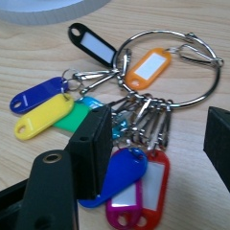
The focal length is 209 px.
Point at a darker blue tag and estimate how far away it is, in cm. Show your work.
Pixel: (36, 94)
Edges: (10, 109), (62, 82)
Span in the image = sqrt((62 - 10)**2 + (109 - 82)**2) = 59 px
Real span ~ 4.4 cm
Depth = focal length * real span / span in the image = 209 * 4.4 / 59 = 15.6 cm
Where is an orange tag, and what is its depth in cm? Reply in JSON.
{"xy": [147, 67], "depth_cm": 17.4}
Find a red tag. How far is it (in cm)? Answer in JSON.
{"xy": [153, 185], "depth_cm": 12.3}
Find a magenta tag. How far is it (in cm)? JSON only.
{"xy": [119, 203], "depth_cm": 11.8}
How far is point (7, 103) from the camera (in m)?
0.17
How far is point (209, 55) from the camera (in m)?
0.18
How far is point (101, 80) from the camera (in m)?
0.17
